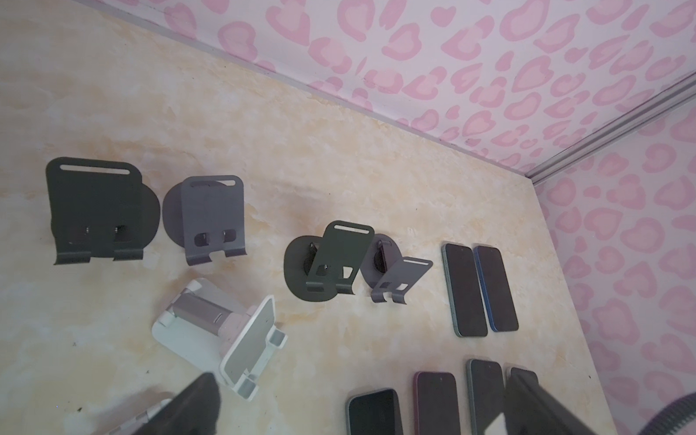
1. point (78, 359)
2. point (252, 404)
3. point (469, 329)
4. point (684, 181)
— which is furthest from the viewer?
point (684, 181)

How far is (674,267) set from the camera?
0.559 metres

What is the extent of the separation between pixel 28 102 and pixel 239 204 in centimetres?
22.8

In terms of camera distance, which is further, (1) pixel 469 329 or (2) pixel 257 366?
(1) pixel 469 329

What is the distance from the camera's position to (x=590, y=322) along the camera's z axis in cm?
66.6

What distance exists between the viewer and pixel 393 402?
35.8 cm

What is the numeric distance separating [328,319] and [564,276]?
26.91 inches

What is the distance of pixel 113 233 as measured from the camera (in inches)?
10.62

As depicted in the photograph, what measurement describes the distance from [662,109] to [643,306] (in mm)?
390

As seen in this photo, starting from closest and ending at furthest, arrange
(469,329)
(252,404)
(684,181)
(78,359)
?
(78,359) < (252,404) < (469,329) < (684,181)

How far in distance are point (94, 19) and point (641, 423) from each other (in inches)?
44.19

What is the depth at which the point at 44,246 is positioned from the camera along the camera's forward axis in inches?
10.84

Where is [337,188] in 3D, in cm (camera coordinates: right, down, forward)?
(-1.6, -4.2, 45.7)

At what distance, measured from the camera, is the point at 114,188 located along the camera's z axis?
0.254 m

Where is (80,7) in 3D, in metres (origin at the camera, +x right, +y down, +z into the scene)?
(-0.327, -0.240, 0.378)

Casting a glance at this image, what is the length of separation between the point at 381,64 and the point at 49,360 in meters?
0.537

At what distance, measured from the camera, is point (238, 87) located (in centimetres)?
44.4

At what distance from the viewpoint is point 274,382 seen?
315 millimetres

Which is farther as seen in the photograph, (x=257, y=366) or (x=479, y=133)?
(x=479, y=133)

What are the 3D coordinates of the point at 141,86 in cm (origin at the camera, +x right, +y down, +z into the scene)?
(-25.3, -15.0, 37.5)

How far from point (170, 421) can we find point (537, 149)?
86.7 centimetres

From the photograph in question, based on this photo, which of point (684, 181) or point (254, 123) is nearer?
point (254, 123)

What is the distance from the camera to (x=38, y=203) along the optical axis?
28.6 cm
